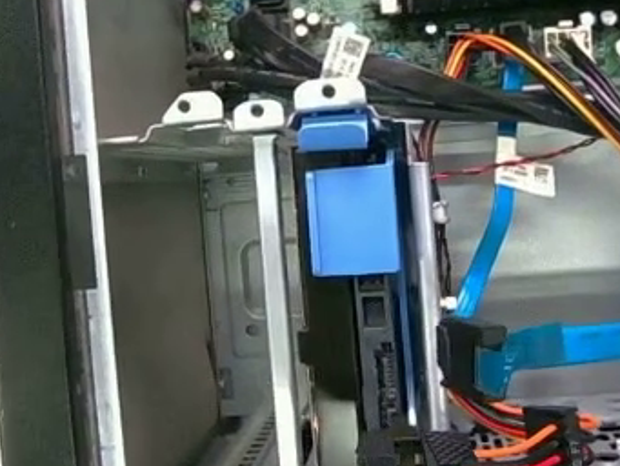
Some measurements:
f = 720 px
(1) What is the depth value of the surface at (75, 455)?
A. 5 inches B. 10 inches C. 7 inches D. 15 inches
Solution: C
(2) I want the depth gap: how far behind the surface at (451, 348) is the surface at (562, 252)?
A. 6 inches B. 3 inches C. 1 inch
Solution: A
(3) Camera distance of the flat blue data lead seen at (586, 341)?
A. 8 inches B. 27 inches C. 15 inches D. 4 inches
Solution: A
